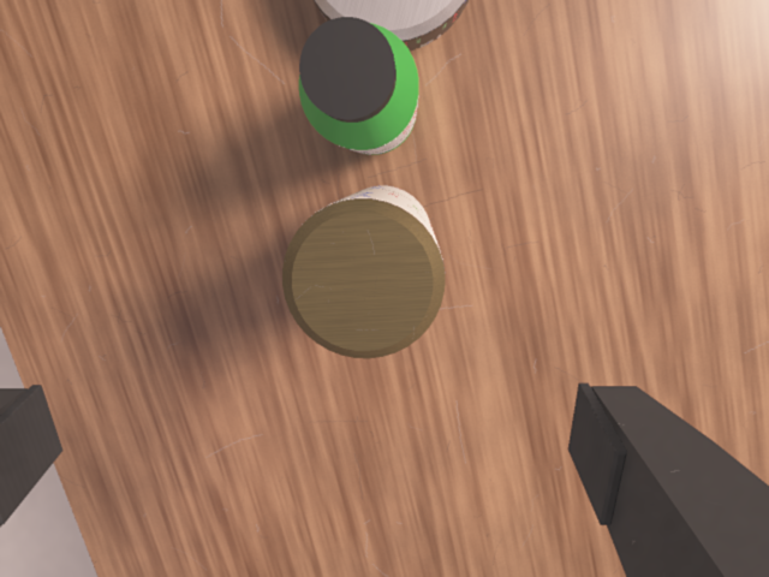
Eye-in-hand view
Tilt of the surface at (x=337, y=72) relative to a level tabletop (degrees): 0
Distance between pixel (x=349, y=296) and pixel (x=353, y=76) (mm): 68
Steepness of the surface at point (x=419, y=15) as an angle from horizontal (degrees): 1
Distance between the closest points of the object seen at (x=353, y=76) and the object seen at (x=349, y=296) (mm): 16
